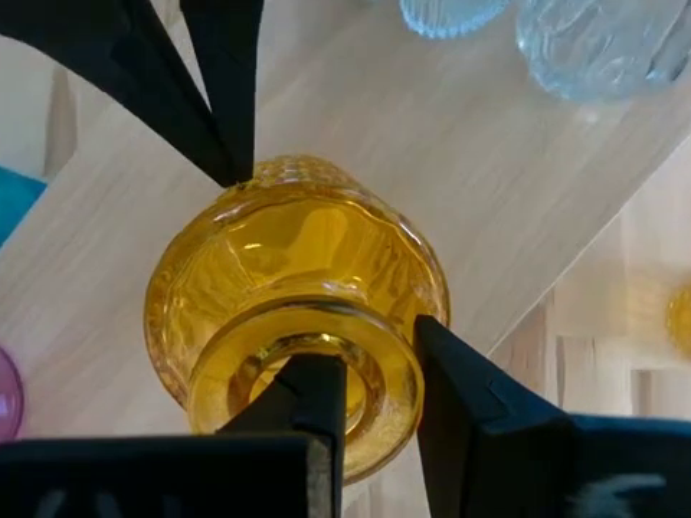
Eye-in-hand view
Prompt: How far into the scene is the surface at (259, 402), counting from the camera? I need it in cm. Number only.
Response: 6.7

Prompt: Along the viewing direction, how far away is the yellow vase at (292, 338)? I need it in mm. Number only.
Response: 84

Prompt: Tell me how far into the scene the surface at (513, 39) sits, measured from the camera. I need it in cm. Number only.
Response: 19.1

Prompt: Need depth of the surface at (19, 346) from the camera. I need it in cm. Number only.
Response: 21.6

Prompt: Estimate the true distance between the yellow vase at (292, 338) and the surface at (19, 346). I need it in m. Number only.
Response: 0.199

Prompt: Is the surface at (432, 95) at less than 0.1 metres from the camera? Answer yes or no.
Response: No.

